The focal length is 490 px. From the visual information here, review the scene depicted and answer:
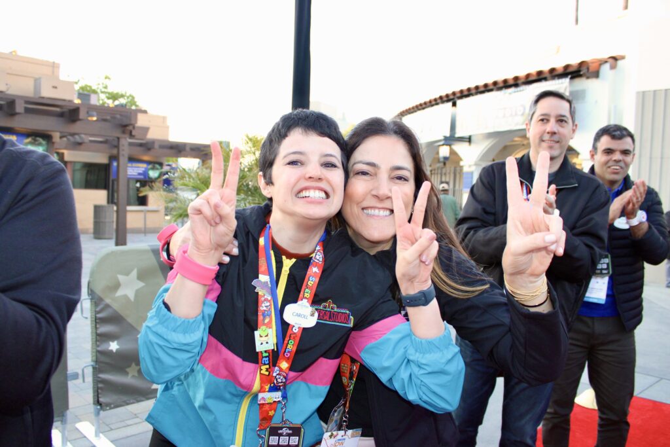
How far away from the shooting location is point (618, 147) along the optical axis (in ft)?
11.1

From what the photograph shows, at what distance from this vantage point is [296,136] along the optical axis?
196 centimetres

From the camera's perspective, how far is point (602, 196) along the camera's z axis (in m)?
2.77

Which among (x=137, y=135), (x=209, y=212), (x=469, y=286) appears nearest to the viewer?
(x=209, y=212)

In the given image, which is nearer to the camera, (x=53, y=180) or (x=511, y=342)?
(x=53, y=180)

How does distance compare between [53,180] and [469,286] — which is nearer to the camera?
[53,180]

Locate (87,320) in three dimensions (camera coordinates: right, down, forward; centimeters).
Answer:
(-347, 136, 691)

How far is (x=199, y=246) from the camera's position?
1.61 meters

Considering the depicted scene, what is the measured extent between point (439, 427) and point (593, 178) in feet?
5.81

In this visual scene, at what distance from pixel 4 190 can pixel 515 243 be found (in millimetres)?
1504

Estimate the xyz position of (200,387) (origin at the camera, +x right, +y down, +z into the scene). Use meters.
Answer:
(-0.46, 0.56, 1.70)

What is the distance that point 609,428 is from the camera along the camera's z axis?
123 inches

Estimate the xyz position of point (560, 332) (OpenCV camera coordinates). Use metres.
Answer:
(0.76, 0.37, 1.67)

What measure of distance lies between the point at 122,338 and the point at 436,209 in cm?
229

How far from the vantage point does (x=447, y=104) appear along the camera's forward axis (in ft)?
42.7

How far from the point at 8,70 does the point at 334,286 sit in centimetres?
1532

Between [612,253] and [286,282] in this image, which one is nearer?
[286,282]

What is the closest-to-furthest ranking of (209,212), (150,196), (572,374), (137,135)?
(209,212), (572,374), (137,135), (150,196)

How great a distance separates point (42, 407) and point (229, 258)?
0.72 metres

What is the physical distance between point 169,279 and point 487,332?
1.21 m

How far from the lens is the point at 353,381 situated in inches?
75.0

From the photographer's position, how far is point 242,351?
1.71m

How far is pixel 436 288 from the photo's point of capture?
1962 millimetres
